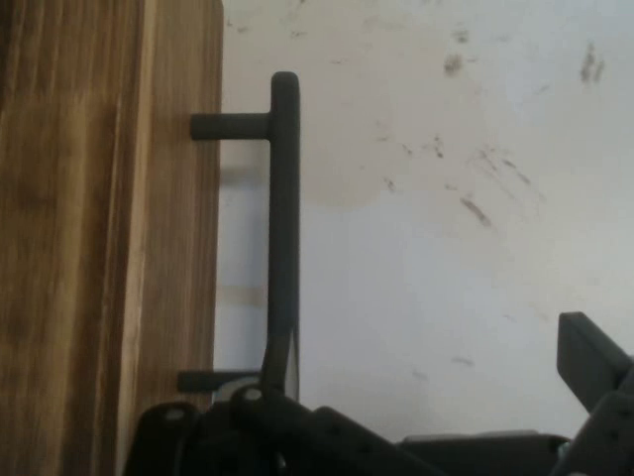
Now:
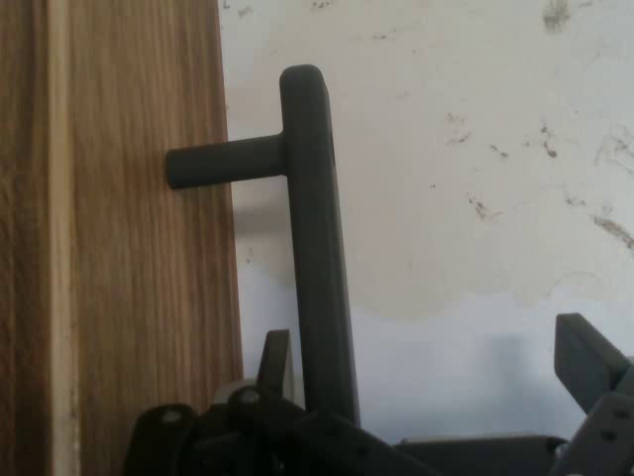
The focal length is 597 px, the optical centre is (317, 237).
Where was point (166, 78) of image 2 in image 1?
[195, 68]
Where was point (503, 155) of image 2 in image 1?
[409, 152]
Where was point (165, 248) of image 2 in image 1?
[186, 176]
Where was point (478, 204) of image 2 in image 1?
[390, 182]
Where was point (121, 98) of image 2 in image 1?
[174, 76]
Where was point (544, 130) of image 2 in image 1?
[436, 139]
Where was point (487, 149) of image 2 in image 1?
[400, 147]
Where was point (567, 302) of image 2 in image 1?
[437, 251]
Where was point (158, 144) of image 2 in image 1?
[188, 109]
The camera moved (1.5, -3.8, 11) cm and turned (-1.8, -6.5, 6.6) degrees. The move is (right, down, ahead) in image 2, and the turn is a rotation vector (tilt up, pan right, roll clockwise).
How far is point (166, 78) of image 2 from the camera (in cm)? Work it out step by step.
In image 1: (195, 68)
Lens distortion: small
Corrected for the turn = (195, 68) rotated by (1.8, 6.5, -6.6) degrees = (244, 62)
Parallax in x = 244 − 166 = 78 px
Pixels from centre = 244 − 317 = -73 px
Depth = (focal length × move right − pixels from centre × move ahead) / parallax = (597 × 1.5 − (-73) × 11) / 78 = (895.5 − (-803)) / 78 = 1698.5 / 78 = 21.8 cm
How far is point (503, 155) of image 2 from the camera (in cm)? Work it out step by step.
In image 1: (409, 152)
Lens distortion: small
Corrected for the turn = (409, 152) rotated by (1.8, 6.5, -6.6) degrees = (469, 116)
Parallax in y = 116 − 155 = -39 px
Pixels from centre = 116 − 237 = -121 px
Depth = (focal length × move down − pixels from centre × move ahead) / parallax = (597 × (-3.8) − (-121) × 11) / (-39) = (-2268.6 − (-1331)) / (-39) = -937.6 / (-39) = 24.0 cm
